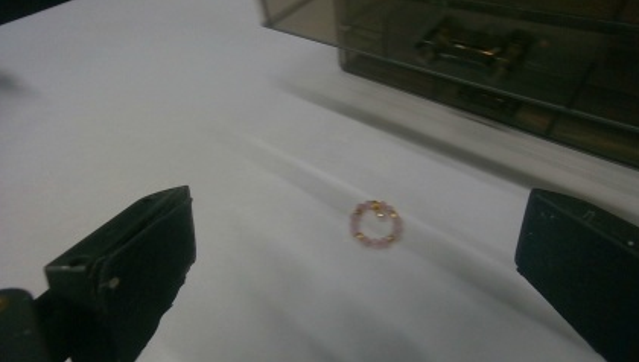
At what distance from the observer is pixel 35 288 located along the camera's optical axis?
16.3cm

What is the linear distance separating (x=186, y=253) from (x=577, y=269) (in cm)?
9.0

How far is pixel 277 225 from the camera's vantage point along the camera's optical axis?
0.569 feet

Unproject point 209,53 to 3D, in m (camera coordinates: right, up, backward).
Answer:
(-0.104, 0.120, -0.310)

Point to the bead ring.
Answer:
(375, 224)

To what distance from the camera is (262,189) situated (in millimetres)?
192

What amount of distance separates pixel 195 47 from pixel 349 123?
19.6 centimetres

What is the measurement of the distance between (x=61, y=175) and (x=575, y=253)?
10.63 inches

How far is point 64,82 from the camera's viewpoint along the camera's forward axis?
0.989 ft

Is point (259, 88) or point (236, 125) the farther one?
point (259, 88)

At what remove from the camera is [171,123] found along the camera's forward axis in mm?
243

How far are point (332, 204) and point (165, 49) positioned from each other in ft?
0.858

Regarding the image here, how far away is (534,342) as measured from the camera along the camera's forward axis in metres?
0.125

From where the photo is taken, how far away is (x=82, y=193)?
0.204 m

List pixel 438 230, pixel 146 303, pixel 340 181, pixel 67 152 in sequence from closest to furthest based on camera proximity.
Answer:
pixel 146 303, pixel 438 230, pixel 340 181, pixel 67 152

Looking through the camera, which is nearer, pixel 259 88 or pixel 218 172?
pixel 218 172

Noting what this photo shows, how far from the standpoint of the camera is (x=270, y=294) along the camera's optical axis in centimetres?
14.9

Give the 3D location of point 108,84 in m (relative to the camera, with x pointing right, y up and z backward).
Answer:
(-0.187, 0.086, -0.291)
